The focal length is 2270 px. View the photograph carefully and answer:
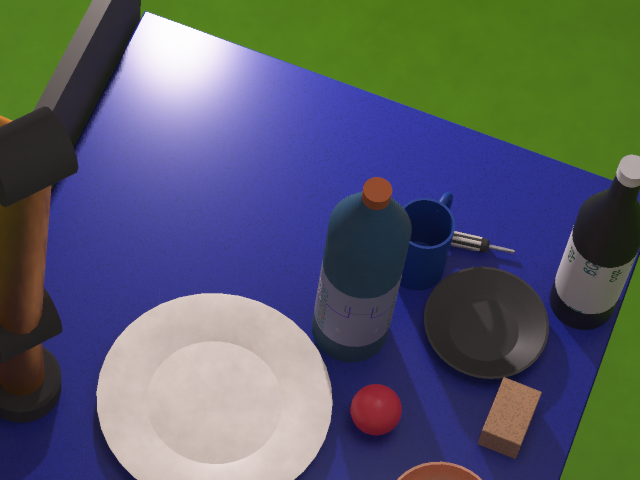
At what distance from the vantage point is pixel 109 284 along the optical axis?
2599 mm

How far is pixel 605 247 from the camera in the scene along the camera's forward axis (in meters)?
2.455

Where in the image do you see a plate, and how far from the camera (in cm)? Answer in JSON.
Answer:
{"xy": [214, 392], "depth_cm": 253.8}

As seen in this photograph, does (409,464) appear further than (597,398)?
No

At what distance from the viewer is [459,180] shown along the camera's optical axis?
270.5 cm

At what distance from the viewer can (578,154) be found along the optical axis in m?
3.772

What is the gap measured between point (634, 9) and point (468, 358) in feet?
4.902

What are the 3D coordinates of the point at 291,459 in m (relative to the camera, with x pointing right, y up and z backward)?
(-0.031, -0.241, -2.496)

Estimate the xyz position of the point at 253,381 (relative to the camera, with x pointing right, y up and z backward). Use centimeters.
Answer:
(-7.5, -15.9, -254.9)

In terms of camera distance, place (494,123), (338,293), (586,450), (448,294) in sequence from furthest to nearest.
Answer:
(494,123) > (586,450) > (448,294) > (338,293)

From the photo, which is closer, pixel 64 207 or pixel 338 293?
pixel 338 293

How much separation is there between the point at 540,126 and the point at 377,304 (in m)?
1.393

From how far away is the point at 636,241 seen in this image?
2460 mm

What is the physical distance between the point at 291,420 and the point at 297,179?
0.317 meters

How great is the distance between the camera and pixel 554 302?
2.614m

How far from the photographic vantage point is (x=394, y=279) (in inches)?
95.66

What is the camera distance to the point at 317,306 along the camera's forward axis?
2.528 meters

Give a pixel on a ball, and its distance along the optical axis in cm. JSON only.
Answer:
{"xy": [376, 409], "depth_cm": 248.8}

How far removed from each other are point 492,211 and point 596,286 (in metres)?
0.209
